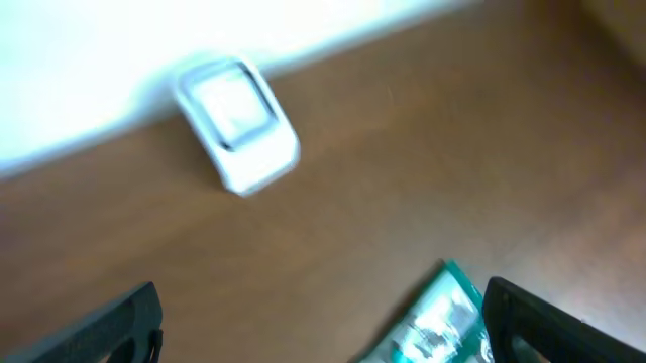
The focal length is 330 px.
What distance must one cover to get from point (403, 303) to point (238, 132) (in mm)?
275

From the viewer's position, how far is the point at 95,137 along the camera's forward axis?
38.2 centimetres

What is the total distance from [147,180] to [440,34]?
518 mm

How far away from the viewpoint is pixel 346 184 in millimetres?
432

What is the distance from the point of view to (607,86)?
0.622 meters

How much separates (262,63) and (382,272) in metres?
0.321

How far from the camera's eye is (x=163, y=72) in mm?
363

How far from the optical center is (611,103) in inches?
23.86

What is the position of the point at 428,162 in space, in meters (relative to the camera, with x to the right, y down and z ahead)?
(0.149, -0.028, 0.471)

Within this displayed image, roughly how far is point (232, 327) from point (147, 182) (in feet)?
0.625

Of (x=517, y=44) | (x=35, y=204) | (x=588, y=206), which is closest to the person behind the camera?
(x=35, y=204)

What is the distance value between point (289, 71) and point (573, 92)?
0.523 meters

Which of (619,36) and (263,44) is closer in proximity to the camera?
(263,44)

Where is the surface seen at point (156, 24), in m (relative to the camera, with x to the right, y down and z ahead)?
(-0.158, -0.149, 0.306)

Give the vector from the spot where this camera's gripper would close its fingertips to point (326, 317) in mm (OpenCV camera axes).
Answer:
(3, 118, 274)

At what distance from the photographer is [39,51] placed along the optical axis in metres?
0.269

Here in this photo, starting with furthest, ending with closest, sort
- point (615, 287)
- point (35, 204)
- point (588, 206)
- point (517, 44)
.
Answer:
point (517, 44), point (588, 206), point (615, 287), point (35, 204)

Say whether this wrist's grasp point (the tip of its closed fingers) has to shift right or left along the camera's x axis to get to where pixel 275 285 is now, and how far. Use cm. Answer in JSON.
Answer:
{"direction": "left", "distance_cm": 5.5}

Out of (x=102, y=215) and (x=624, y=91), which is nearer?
(x=102, y=215)

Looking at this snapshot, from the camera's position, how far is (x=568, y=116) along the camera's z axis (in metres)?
0.569

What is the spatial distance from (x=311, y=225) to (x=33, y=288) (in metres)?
0.287

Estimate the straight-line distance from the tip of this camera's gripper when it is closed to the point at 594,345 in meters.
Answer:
0.062

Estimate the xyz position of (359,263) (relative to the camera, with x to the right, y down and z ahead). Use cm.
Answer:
(4.3, 9.9, 39.9)

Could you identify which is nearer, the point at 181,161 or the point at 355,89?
the point at 181,161

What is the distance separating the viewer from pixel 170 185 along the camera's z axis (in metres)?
0.382

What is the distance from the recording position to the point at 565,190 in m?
0.508

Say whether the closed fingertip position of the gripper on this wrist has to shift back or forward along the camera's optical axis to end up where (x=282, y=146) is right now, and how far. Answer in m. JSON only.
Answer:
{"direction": "forward", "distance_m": 0.276}
